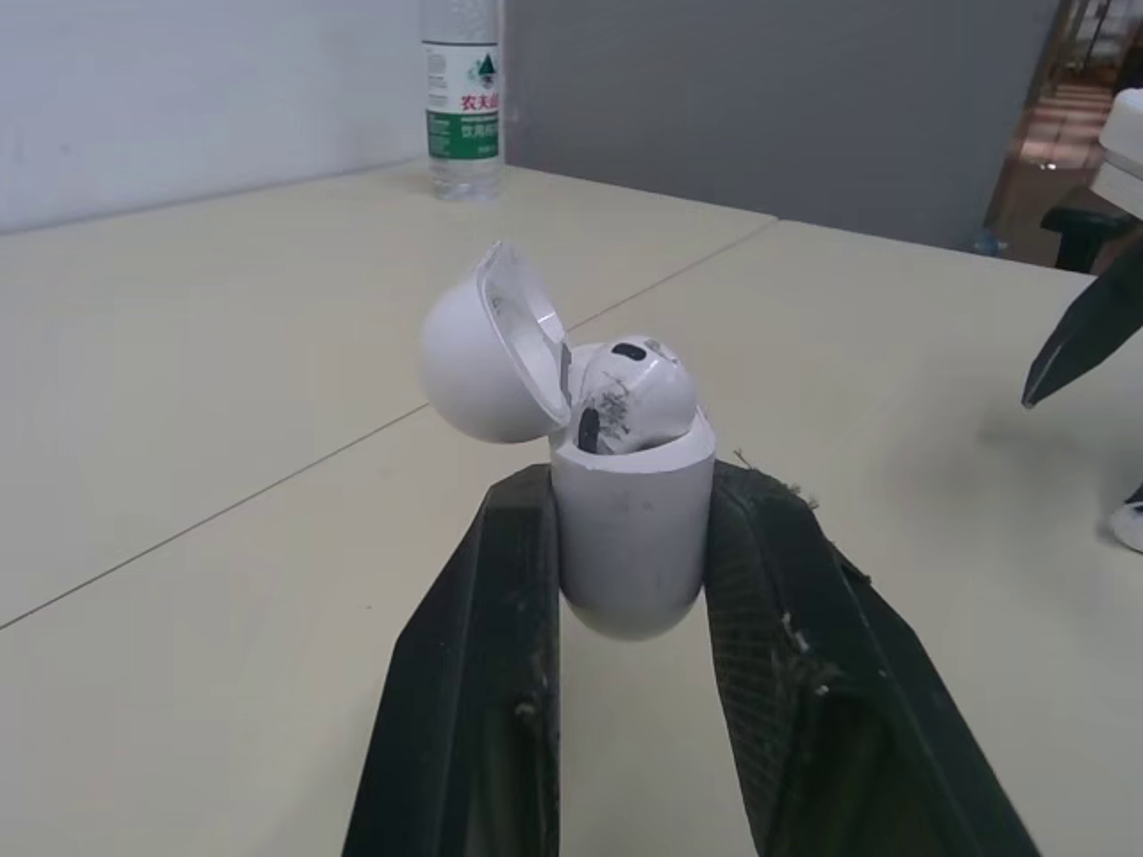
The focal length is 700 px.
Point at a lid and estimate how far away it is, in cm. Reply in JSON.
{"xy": [493, 349], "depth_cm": 7.3}
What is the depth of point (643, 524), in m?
0.08
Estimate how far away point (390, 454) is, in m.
0.27
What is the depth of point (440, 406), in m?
0.08
